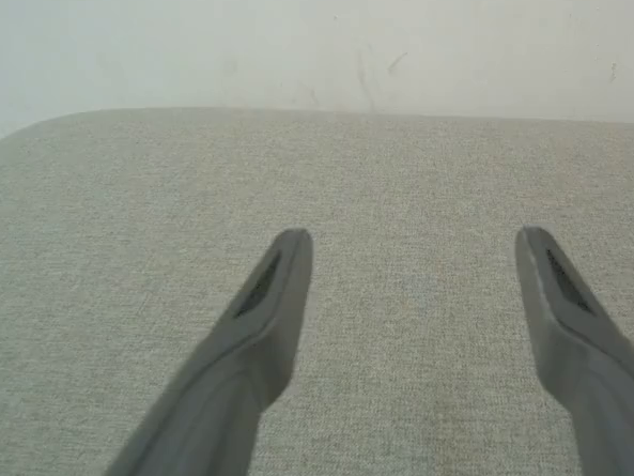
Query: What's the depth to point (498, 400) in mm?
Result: 198 millimetres
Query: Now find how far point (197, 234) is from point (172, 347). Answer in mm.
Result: 77 millimetres
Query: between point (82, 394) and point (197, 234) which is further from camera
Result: point (197, 234)
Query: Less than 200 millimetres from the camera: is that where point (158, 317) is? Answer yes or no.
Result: no
